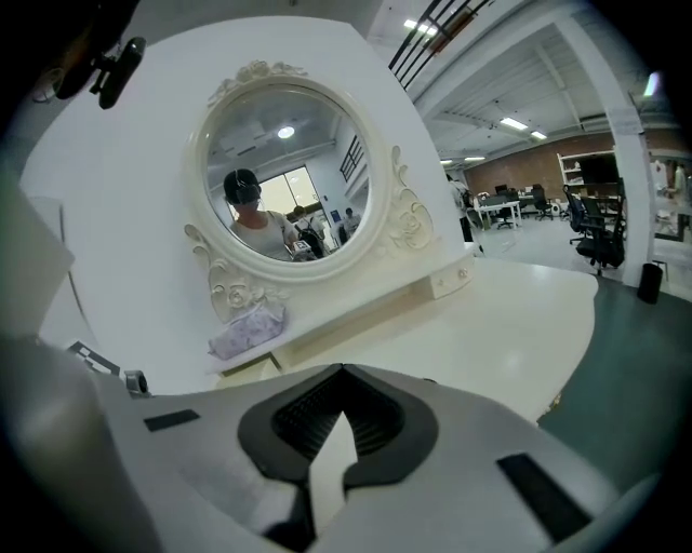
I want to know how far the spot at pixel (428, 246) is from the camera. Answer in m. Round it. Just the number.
0.45
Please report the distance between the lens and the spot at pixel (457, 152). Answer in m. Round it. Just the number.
3.18
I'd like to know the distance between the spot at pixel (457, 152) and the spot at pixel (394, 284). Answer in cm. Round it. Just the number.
538
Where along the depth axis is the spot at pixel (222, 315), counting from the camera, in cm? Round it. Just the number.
36
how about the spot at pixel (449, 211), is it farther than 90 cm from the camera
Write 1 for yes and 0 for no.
0
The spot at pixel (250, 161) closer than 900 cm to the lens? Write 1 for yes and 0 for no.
1
